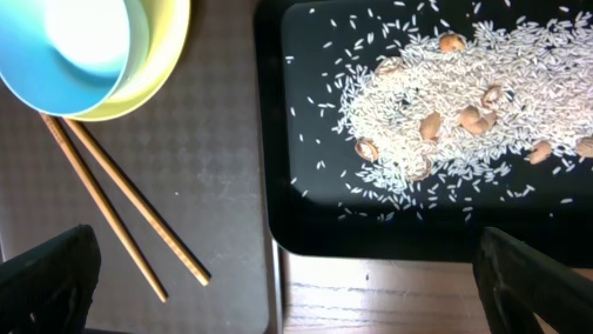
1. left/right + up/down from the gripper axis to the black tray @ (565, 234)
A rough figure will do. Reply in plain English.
The gripper should go 0.20 m to the right and 0.11 m down.
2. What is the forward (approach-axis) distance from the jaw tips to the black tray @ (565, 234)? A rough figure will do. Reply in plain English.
0.14 m more.
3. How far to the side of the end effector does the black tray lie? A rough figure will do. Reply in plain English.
It comes to 0.20 m to the right.
